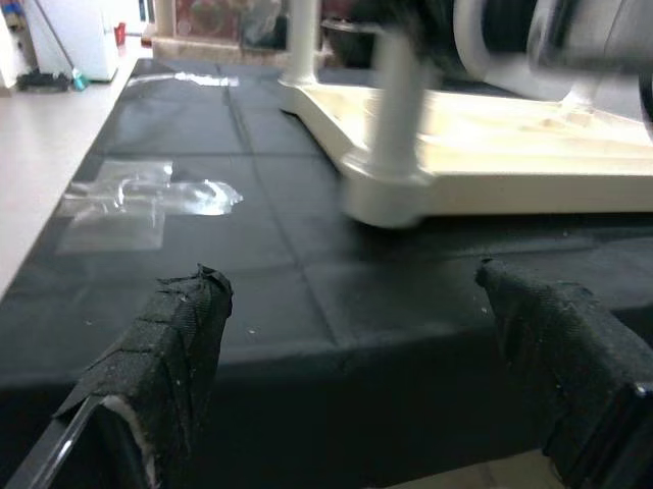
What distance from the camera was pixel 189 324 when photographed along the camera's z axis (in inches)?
3.04

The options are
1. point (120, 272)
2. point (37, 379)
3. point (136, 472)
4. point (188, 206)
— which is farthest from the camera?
point (188, 206)

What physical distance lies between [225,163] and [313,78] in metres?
0.25

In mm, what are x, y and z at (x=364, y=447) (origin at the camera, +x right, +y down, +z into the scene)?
(19, 107, 217)

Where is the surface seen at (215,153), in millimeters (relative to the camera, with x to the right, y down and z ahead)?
(-112, -90, 407)

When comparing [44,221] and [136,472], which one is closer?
[136,472]

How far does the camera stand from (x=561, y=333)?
2.86 inches

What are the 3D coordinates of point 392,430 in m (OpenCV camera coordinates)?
(0.033, 0.099, 0.219)

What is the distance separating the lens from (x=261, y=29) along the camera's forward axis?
1.17 metres

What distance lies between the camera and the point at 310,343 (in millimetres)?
200

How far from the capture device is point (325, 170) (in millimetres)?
400

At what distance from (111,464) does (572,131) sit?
2.207 ft

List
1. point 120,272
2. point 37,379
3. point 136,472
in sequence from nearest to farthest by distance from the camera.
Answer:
point 136,472 → point 37,379 → point 120,272

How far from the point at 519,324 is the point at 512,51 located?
0.499ft

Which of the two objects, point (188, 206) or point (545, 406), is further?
point (188, 206)

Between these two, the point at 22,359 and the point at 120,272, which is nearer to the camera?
the point at 22,359

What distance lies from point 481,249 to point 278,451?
0.634 feet

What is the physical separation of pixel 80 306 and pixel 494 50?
0.757 ft

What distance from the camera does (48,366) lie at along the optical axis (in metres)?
0.17

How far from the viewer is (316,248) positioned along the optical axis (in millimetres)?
275

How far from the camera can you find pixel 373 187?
0.26 m

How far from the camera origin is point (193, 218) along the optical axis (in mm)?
291

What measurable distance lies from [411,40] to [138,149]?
0.957 feet
